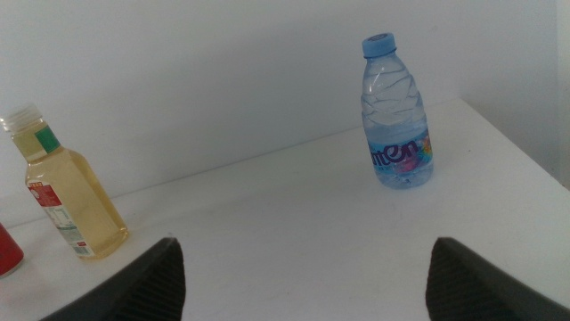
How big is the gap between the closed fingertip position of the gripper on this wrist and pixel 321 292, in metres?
0.243

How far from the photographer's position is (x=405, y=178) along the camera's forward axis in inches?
16.96

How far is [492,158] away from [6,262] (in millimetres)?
642

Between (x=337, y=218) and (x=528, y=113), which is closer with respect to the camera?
(x=337, y=218)

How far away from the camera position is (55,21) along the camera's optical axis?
22.41 inches

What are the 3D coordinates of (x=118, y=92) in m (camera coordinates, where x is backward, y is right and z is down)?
(-0.618, -0.254, -0.103)

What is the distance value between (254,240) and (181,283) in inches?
13.17

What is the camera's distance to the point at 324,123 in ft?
2.071

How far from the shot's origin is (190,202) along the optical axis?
0.579 meters

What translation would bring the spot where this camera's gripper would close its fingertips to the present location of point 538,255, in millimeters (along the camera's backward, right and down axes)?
(-190, 186, 41)

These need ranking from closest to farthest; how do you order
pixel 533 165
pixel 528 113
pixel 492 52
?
pixel 533 165 → pixel 492 52 → pixel 528 113

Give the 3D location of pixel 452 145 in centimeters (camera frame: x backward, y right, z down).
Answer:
(-49.4, 20.5, -1.7)

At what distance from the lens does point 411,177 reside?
1.410 ft

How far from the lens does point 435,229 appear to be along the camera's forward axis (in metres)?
0.370

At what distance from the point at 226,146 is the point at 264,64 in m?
0.151

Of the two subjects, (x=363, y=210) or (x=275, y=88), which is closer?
(x=363, y=210)

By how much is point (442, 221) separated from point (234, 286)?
0.673 feet

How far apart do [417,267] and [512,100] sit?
39.0cm

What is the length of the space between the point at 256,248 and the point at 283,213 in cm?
6.2

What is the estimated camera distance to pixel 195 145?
0.659 metres

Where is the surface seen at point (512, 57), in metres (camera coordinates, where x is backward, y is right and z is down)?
(-0.569, 0.319, -0.143)

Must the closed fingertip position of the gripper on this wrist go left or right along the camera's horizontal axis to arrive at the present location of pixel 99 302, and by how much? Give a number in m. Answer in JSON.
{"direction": "left", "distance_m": 0.043}

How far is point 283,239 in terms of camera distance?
16.96 inches

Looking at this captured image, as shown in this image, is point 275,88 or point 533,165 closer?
point 533,165

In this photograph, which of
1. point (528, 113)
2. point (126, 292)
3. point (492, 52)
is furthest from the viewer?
point (528, 113)

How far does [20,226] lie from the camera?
28.24 inches

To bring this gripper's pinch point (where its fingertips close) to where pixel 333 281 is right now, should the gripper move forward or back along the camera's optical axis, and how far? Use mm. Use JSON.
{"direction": "forward", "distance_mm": 234}
